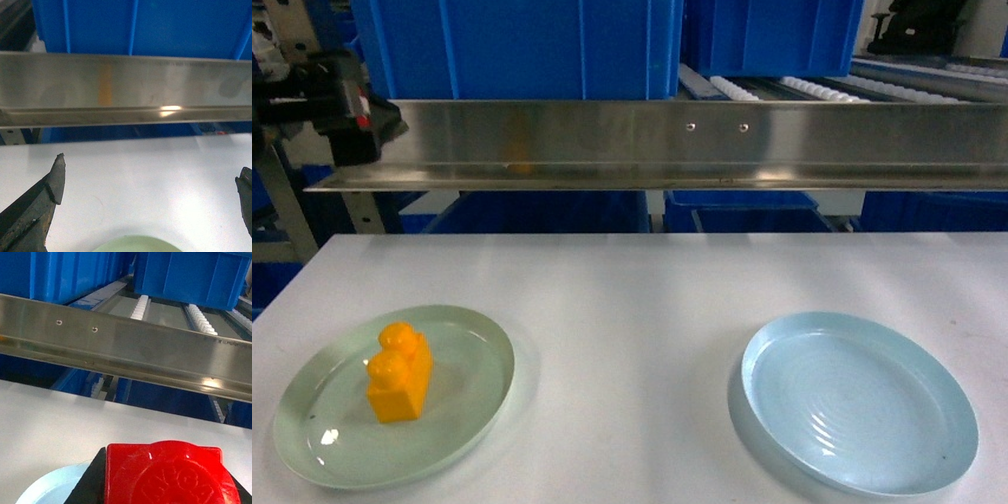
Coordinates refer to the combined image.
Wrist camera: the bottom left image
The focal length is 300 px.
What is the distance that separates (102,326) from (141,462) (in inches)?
15.98

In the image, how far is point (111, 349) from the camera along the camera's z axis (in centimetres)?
47.8

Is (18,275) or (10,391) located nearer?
(18,275)

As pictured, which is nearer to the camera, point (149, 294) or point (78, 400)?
point (78, 400)

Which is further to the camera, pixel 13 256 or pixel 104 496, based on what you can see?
pixel 13 256

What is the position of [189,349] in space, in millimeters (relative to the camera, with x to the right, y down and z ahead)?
(99, -44, 465)

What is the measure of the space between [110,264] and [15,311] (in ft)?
1.64

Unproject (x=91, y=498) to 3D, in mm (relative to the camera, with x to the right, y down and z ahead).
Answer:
(-8, 28, 67)

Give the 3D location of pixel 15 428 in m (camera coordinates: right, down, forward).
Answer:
(-0.177, 0.082, 0.470)

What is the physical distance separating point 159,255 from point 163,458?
2.923ft

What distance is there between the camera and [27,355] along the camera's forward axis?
501mm

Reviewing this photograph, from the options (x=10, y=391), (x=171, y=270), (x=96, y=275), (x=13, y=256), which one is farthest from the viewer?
(x=171, y=270)

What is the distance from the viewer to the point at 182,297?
91.8cm

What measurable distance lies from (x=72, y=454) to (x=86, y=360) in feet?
0.50

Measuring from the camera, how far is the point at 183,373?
0.48m

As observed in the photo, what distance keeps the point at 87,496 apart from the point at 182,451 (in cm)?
2.5

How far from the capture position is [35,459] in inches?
16.66

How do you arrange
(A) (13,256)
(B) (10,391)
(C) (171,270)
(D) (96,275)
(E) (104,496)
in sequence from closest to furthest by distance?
(E) (104,496)
(A) (13,256)
(B) (10,391)
(D) (96,275)
(C) (171,270)

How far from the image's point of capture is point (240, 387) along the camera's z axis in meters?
0.49

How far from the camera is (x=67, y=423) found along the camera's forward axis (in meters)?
0.50

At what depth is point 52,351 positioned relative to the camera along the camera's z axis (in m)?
0.49

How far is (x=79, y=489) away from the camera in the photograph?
0.07 meters

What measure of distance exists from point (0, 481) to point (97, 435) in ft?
0.53
